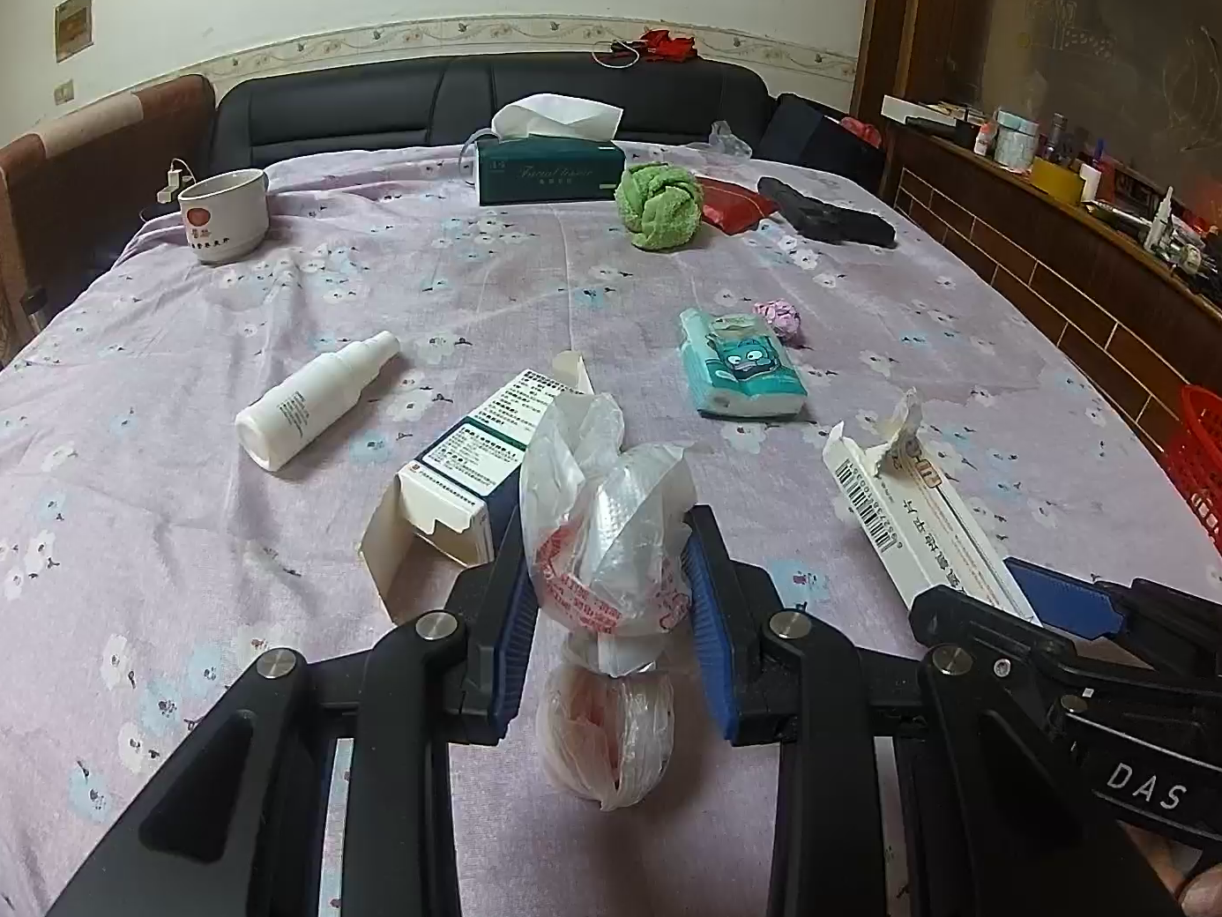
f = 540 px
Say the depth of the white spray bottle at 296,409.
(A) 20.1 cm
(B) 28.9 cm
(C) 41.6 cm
(A)
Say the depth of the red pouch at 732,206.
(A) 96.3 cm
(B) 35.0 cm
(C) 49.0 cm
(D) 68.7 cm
(C)
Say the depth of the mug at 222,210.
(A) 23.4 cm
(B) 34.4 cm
(B)
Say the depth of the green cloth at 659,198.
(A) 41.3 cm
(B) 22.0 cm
(A)
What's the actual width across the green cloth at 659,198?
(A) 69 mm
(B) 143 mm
(A)
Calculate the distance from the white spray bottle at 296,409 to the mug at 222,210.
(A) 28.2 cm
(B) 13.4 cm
(A)
